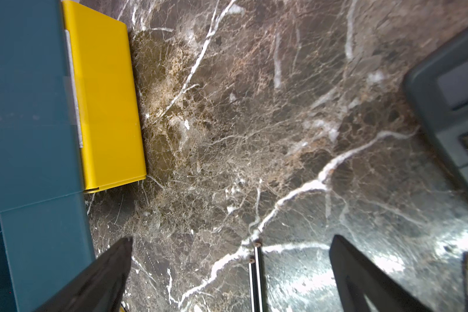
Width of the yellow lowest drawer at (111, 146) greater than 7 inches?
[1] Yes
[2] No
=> 2
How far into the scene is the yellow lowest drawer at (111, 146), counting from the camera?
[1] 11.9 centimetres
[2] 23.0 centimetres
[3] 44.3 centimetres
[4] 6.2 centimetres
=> 2
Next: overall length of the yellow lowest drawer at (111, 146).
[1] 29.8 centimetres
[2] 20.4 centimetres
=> 2
